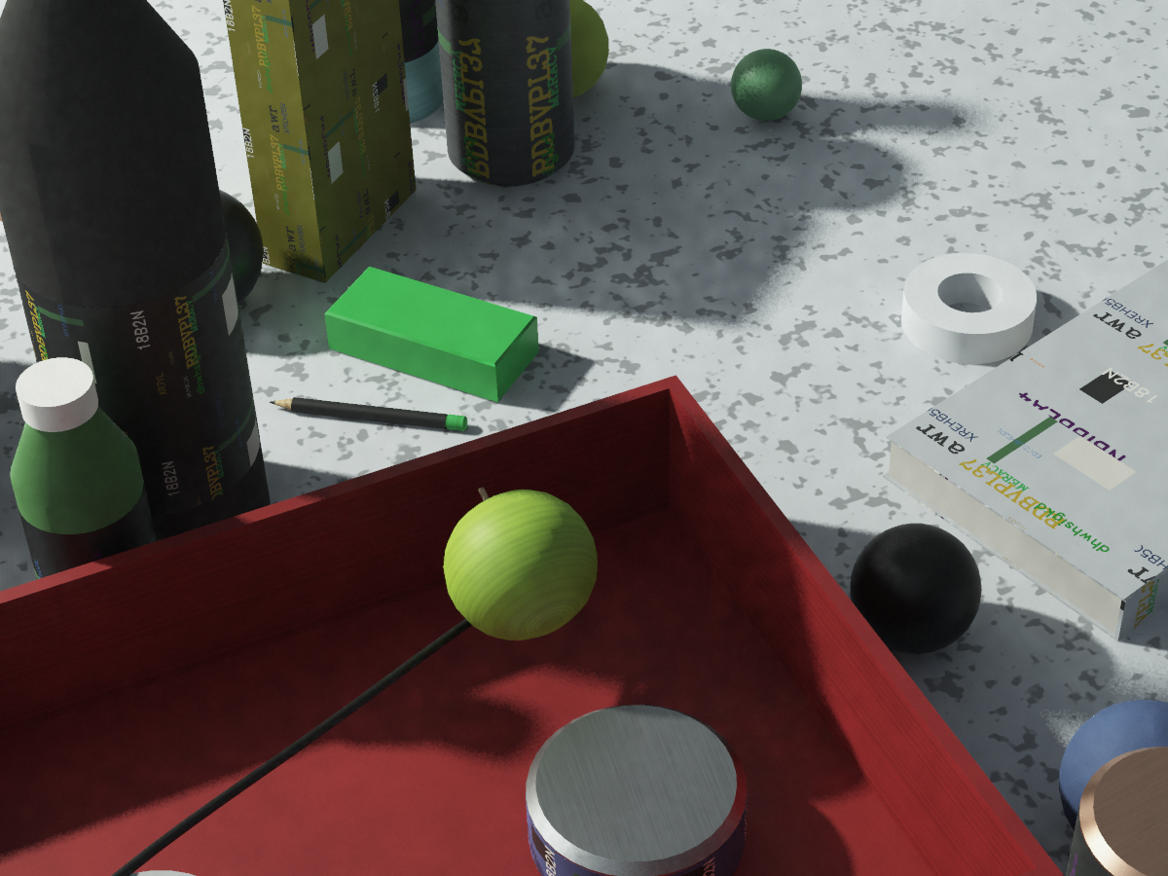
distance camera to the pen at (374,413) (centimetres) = 106.9
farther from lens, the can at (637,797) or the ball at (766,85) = ball
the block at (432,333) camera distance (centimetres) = 108.5
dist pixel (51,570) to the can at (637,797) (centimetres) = 26.0
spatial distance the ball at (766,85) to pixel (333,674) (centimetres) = 45.6
